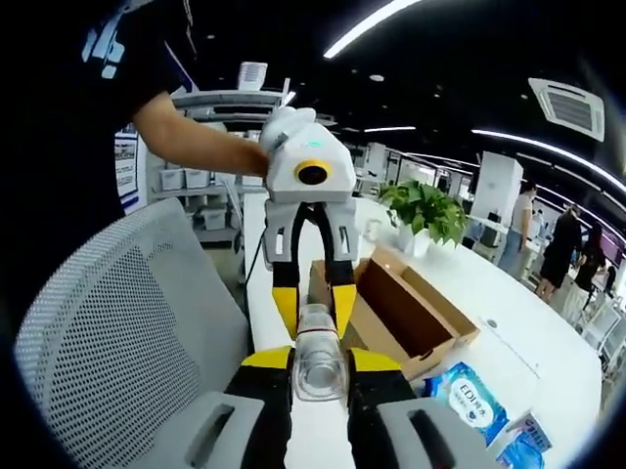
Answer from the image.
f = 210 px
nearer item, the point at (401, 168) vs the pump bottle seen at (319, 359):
The pump bottle seen at (319, 359)
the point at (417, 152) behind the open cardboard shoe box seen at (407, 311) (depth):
4.875m
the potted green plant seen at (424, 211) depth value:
0.683m
